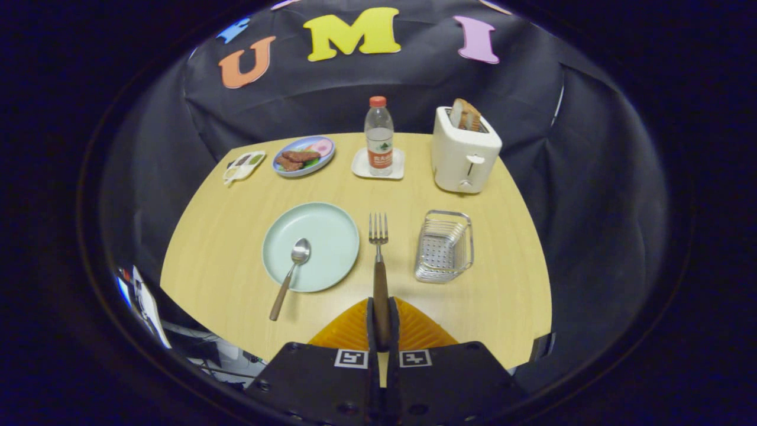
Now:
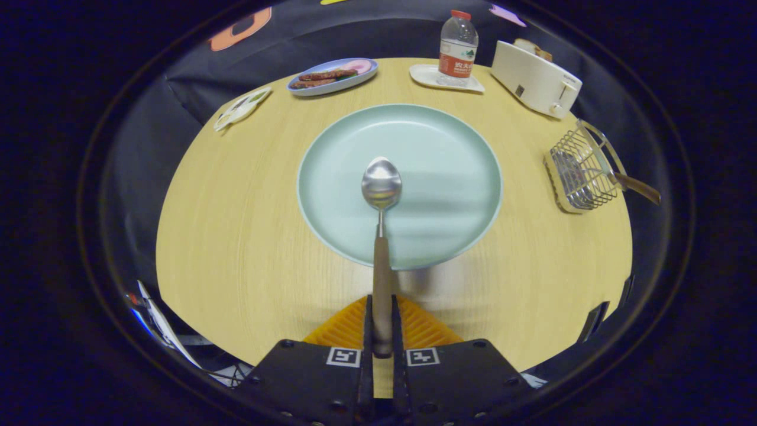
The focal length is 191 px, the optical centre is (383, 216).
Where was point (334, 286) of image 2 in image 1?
[272, 296]
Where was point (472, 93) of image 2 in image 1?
[390, 180]
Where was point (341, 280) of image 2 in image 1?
[276, 293]
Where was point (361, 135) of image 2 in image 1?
[300, 220]
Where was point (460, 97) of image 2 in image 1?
[380, 185]
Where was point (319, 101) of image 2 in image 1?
[290, 182]
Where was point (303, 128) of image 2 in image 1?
[276, 205]
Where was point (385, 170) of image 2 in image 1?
[303, 245]
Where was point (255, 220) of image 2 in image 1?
[244, 257]
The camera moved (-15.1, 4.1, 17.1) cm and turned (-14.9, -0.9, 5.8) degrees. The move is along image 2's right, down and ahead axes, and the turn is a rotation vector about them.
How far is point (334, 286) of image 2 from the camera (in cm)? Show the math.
In image 1: (272, 296)
Lens distortion: too large to triangulate
Depth: about 16.4 cm
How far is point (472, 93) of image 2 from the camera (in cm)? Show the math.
In image 1: (390, 180)
Lens distortion: too large to triangulate
Depth: about 25.3 cm
